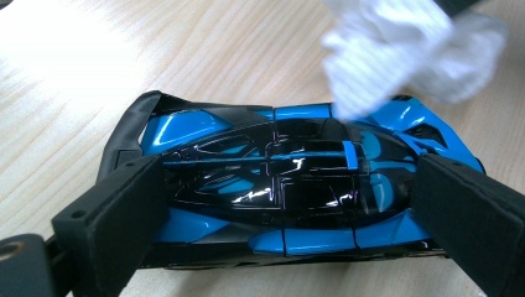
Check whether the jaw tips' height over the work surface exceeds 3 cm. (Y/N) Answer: N
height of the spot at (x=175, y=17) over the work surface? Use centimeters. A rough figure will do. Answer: roughly 0 cm
